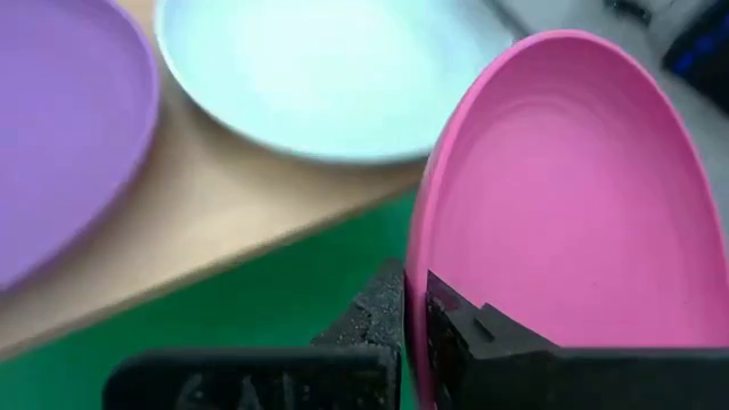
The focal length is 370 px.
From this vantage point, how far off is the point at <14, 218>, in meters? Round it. about 0.16 meters
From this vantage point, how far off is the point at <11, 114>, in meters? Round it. about 0.18 meters
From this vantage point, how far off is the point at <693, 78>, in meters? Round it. about 1.79 meters
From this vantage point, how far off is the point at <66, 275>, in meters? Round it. about 0.15 meters
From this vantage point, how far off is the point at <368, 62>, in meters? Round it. about 0.23 meters
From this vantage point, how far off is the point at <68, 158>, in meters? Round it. about 0.17 meters
